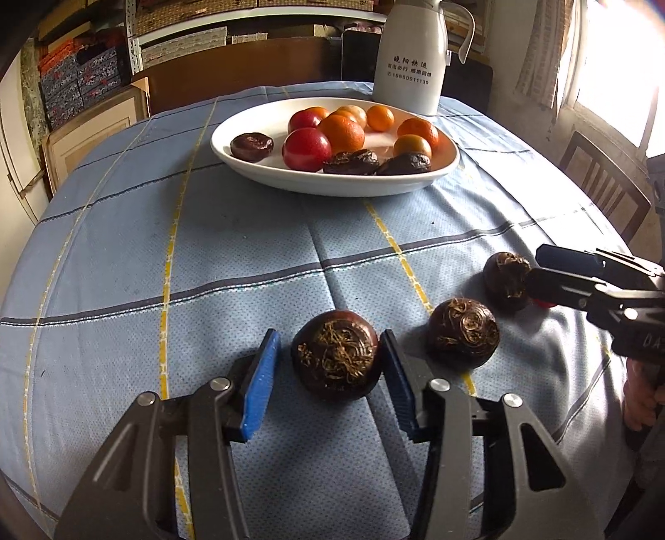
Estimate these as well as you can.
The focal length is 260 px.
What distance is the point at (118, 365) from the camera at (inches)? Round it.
4 inches.
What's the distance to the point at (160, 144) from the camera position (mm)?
295 millimeters.
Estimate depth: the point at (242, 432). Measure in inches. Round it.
2 inches.
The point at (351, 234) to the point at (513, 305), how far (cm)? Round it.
12 centimeters.
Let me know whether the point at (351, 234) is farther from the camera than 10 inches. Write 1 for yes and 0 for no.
0
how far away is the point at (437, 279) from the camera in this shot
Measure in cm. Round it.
16 centimeters.
